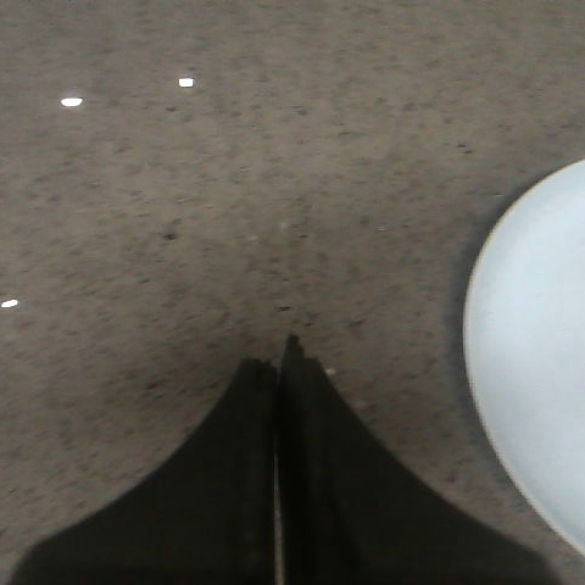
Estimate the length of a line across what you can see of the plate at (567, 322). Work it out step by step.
True size ≈ 15.1 cm
Opposite edges: (567, 167), (567, 540)
Size in the image = 540 - 167 = 373 px
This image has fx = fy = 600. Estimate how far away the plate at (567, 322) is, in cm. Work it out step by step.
Distance = focal length · true size / size in the image = 600 · 15.1 / 373 = 24.3 cm
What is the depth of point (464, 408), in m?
0.26
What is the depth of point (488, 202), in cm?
27.9
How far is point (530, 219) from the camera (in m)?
0.26
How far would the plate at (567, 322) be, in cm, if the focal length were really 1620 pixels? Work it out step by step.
Distance = focal length · true size / size in the image = 1620 · 15.1 / 373 = 65.6 cm
